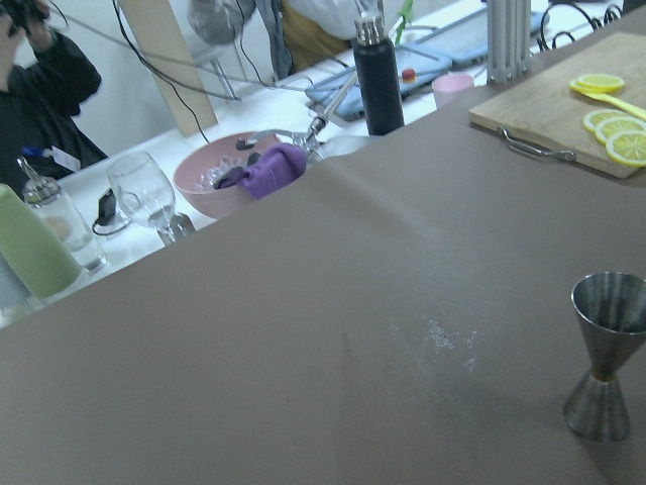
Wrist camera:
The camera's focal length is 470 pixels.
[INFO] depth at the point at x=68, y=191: 1.10 metres
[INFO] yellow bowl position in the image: not in view
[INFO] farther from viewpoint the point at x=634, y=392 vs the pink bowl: the pink bowl
